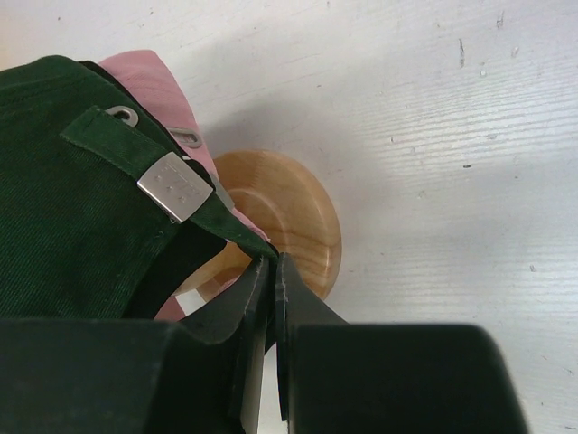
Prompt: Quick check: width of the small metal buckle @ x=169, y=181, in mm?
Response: 24 mm.

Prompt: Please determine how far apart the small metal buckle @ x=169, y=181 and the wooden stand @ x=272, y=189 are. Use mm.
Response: 145 mm.

